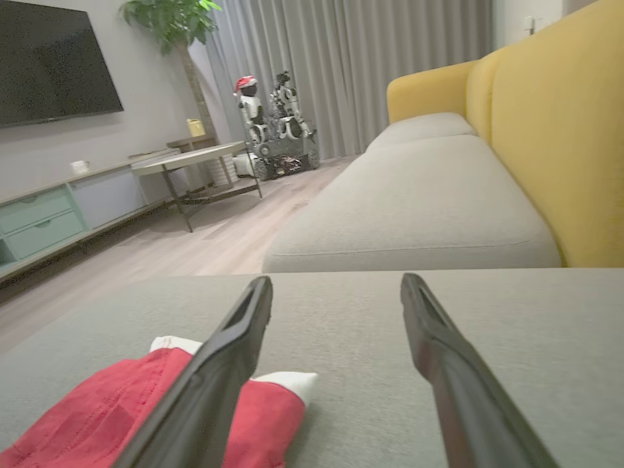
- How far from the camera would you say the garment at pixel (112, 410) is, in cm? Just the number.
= 20.9
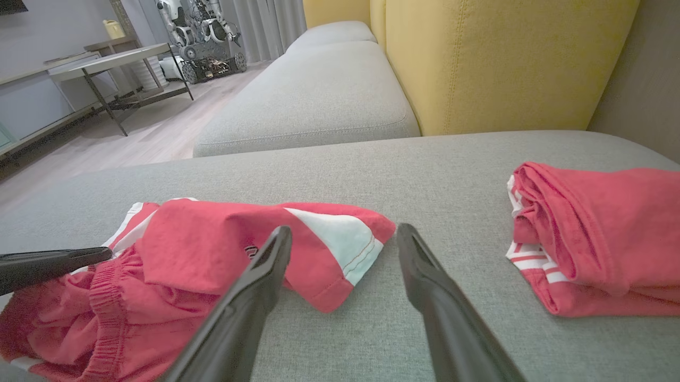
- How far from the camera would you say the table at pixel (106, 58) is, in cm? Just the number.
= 171.2
